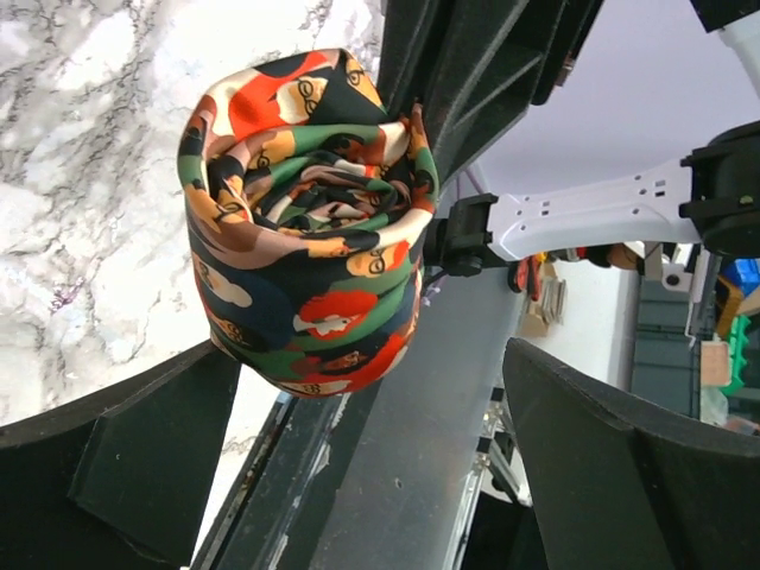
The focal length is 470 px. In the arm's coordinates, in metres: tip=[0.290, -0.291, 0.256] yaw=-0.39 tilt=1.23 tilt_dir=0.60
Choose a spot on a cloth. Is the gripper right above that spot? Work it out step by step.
Cloth: pixel (310, 189)
Going straight down, the gripper lands at: (42, 329)
Gap right in the picture ≈ -0.031 m (as if seen from straight overhead; perspective puts the point's pixel right of the landing spot)
Gap up in the picture ≈ 0.044 m
Picture right, in the arm's axes = (cos(yaw), sin(yaw)) = (cos(-0.39), sin(-0.39)) = (0.925, -0.380)
Picture up, in the arm's axes = (-sin(yaw), cos(yaw)) = (0.380, 0.925)
Move = gap right × picture right + gap up × picture up = -0.031 × (0.925, -0.380) + 0.044 × (0.380, 0.925) = (-0.012, 0.052) m
Goal = tip + move = (0.290, -0.291) + (-0.012, 0.052) = (0.278, -0.239) m
Length of the move = √((-0.012)² + 0.052²) = 0.053 m
Lined up (within 0.02 m)? 0.053 ≥ 0.02, so no
